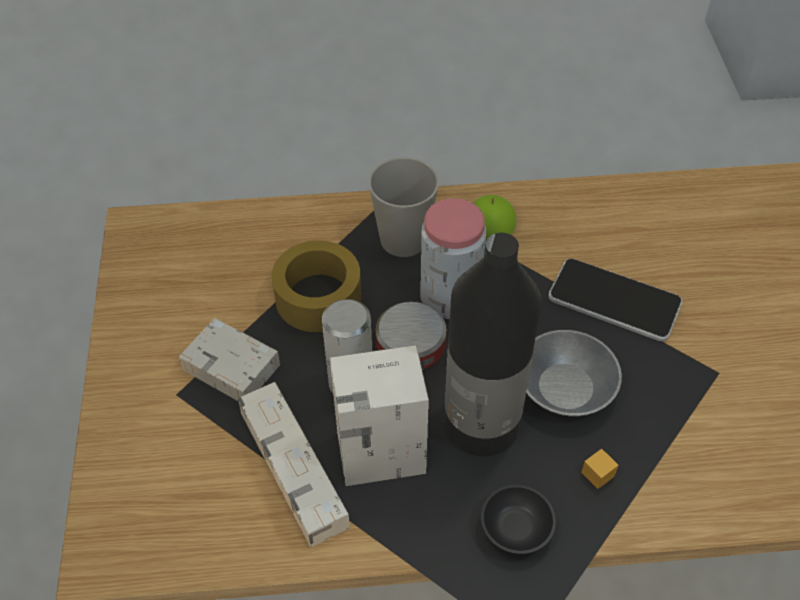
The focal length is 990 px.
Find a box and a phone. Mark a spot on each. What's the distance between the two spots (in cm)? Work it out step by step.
Box: at (229, 360), depth ≈ 116.5 cm
Phone: at (616, 299), depth ≈ 124.7 cm
Offset across the image ≈ 47.9 cm
Depth offset = 124.7 − 116.5 = 8.2 cm
Total distance = √(offset across the image² + depth offset²) = √(47.9² + 8.2²) = 48.6 cm
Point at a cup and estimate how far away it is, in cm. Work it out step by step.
Position in the image: (402, 190)
Edge pixels: (386, 250), (409, 158)
Size in the image = √((409 − 386)² + (250 − 158)²) = 95 px
Real size ≈ 12.3 cm
Distance from the camera = focal length × real size ÷ size in the image = 990 × 12.3 ÷ 95 = 128.2 cm
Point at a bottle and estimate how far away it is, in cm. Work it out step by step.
Position in the image: (490, 349)
Edge pixels: (448, 340), (533, 348)
Size in the image = √((533 − 448)² + (348 − 340)²) = 85 px
Real size ≈ 8.5 cm
Distance from the camera = focal length × real size ÷ size in the image = 990 × 8.5 ÷ 85 = 99.0 cm
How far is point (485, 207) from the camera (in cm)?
127.5
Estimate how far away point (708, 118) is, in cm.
240.4
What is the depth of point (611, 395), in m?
1.133
